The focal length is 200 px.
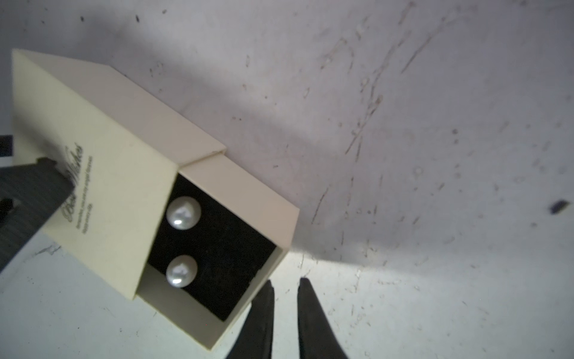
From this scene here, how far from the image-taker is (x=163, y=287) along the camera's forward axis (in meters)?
0.116

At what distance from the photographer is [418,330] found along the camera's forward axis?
0.346ft

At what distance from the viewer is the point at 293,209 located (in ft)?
0.333

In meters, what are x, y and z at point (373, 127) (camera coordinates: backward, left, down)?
(-0.086, -0.038, -0.019)

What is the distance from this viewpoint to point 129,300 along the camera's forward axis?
0.165m

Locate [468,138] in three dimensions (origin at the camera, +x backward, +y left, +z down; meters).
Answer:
(-0.078, -0.072, -0.013)

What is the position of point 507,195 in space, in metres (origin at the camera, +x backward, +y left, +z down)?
(-0.080, -0.089, 0.007)

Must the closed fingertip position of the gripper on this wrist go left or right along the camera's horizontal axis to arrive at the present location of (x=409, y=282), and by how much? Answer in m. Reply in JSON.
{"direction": "right", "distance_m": 0.062}

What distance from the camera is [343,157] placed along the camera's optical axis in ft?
0.302

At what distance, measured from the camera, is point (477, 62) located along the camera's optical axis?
7.2 cm

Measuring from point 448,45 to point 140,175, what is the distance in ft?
0.410

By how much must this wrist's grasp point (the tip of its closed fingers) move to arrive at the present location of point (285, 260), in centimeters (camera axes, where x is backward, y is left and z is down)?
(-2.0, -0.1, -0.5)

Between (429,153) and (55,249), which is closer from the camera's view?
(429,153)

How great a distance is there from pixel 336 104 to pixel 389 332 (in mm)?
116

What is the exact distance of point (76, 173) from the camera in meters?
0.088

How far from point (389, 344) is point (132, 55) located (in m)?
0.201

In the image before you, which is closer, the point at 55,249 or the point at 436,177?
the point at 436,177

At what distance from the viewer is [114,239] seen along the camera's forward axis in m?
0.094

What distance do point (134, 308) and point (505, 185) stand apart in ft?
0.815

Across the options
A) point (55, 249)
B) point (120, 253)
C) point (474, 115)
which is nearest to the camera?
point (474, 115)

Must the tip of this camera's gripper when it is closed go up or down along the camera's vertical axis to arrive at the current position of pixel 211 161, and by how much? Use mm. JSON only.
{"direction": "up", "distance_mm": 57}

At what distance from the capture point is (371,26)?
0.077 m

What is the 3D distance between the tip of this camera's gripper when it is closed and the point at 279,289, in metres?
0.030

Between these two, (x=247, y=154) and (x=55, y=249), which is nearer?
(x=247, y=154)

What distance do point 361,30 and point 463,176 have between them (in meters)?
0.068

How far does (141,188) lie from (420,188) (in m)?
0.118

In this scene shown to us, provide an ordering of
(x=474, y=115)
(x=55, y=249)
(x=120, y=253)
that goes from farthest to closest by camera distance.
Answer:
(x=55, y=249)
(x=120, y=253)
(x=474, y=115)
